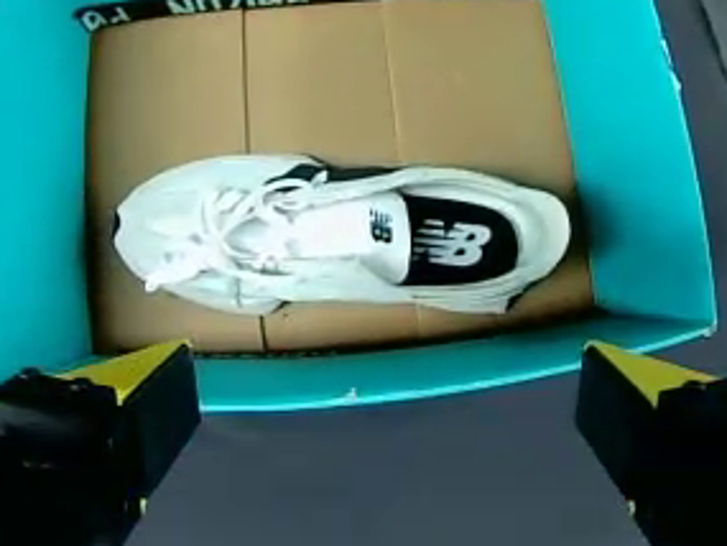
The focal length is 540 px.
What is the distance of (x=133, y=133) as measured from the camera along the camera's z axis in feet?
1.271

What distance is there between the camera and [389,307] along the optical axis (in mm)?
391

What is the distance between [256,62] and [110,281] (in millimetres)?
208

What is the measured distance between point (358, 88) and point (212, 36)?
5.02 inches

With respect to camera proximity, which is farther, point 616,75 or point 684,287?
point 616,75

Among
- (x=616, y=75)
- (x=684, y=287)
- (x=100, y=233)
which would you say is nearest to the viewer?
(x=684, y=287)

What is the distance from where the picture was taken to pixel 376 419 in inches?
15.57

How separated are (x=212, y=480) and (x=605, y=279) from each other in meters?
0.335

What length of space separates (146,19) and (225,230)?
0.222 metres

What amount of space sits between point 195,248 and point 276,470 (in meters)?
0.191

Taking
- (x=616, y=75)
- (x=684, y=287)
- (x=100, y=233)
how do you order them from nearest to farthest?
(x=684, y=287)
(x=616, y=75)
(x=100, y=233)

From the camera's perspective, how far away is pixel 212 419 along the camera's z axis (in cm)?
39.2

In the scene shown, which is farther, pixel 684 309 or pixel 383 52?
pixel 383 52

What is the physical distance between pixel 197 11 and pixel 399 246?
260mm

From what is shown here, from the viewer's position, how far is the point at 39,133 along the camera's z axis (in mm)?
312

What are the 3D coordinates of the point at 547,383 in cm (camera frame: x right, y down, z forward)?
(14.1, 9.2, 40.0)

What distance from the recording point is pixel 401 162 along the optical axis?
0.395 meters

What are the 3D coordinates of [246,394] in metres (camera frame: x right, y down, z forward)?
(-0.057, 0.061, 0.257)

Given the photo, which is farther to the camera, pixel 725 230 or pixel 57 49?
pixel 725 230

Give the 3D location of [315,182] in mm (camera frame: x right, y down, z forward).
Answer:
(-29, -54, 316)

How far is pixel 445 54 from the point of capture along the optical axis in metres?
0.395

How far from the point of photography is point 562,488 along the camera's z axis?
399 mm

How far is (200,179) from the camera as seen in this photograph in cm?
33.6
